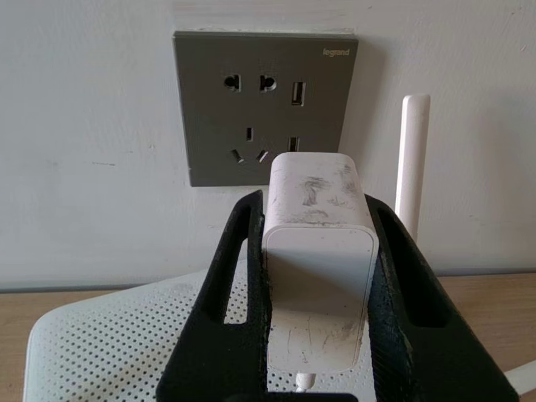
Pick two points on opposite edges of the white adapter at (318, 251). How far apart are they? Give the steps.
Actual size ≈ 6.9 cm
Edge pixels: (305, 375), (330, 152)
Apparent size = √((330 − 305)² + (375 − 152)²) = 224 px
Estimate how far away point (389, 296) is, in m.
0.085
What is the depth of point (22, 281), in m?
0.300
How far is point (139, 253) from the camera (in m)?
0.289
